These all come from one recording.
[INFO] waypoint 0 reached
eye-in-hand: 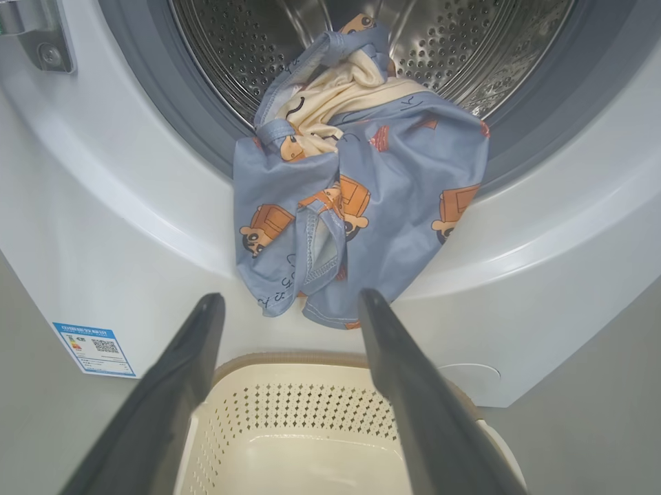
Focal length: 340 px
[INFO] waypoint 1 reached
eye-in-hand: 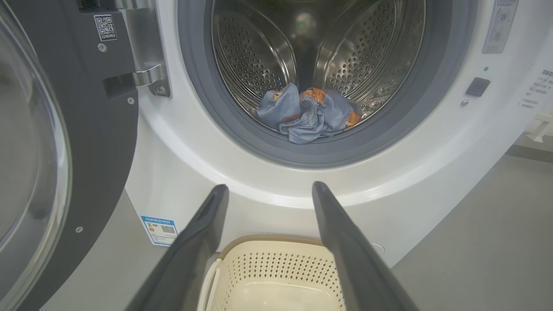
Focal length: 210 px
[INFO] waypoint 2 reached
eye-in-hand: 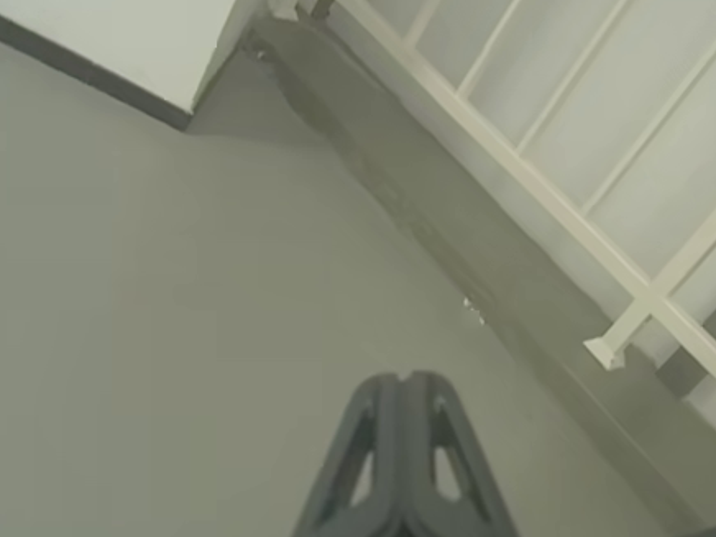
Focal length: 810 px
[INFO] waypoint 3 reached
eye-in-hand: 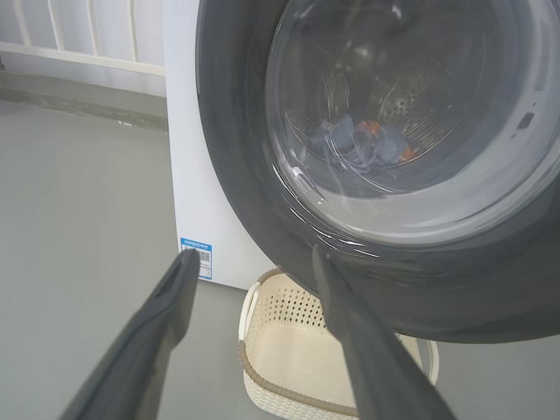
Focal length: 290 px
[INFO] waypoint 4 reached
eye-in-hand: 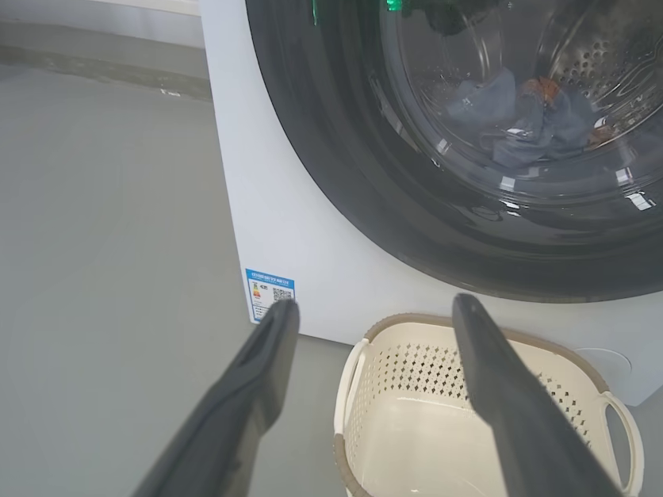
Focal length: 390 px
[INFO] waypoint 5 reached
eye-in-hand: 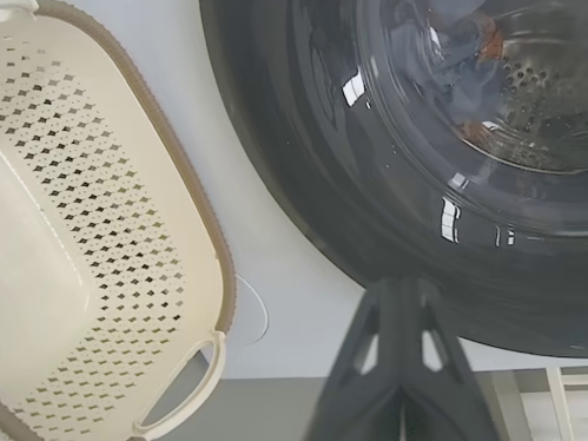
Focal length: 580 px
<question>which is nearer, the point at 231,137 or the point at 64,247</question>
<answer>The point at 231,137.</answer>
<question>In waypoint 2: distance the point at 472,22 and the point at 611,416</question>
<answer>Approx. 655 mm.</answer>
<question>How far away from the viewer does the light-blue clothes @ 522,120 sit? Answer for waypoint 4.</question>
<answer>Approx. 363 mm.</answer>
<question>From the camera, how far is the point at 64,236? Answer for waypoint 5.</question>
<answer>Approx. 537 mm.</answer>
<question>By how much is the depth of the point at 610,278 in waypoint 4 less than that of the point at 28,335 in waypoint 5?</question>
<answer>198 mm.</answer>
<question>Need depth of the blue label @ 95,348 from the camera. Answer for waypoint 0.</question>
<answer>Approx. 348 mm.</answer>
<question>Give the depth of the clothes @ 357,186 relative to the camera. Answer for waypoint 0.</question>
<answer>Approx. 224 mm.</answer>
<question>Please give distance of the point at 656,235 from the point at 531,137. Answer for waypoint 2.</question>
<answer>Approx. 248 mm.</answer>
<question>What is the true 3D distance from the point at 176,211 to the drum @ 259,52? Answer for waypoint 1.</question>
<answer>Approx. 403 mm.</answer>
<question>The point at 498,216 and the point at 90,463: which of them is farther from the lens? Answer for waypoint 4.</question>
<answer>The point at 90,463.</answer>
